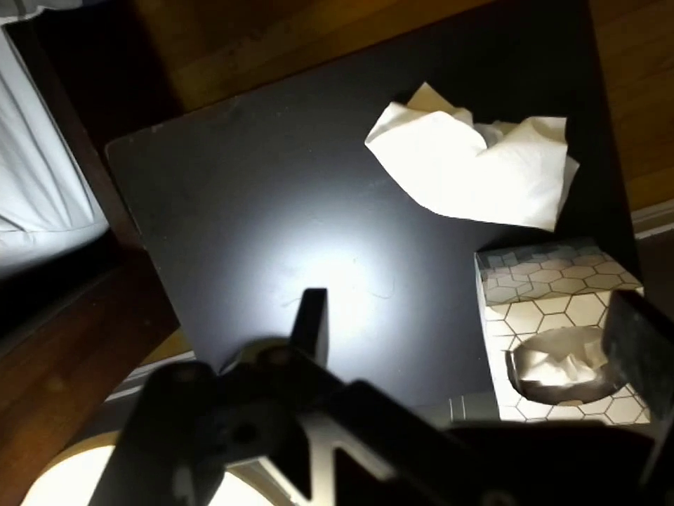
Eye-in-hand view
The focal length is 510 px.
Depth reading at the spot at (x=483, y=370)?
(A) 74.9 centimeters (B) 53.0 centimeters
B
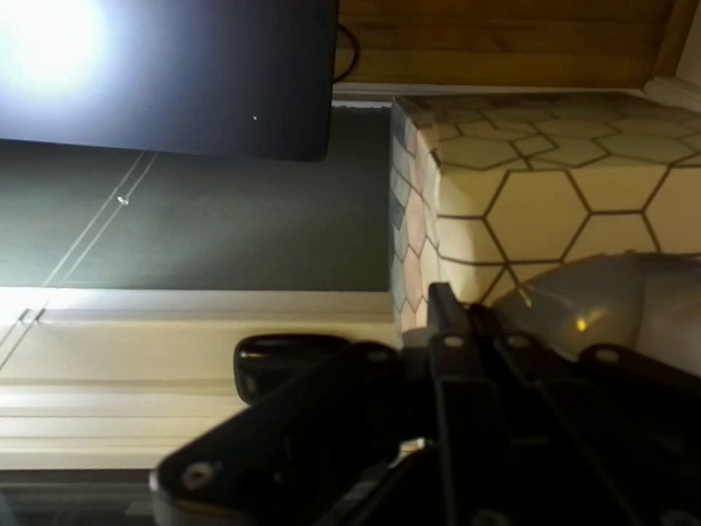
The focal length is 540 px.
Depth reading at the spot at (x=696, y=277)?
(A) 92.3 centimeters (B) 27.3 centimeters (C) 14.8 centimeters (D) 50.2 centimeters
C
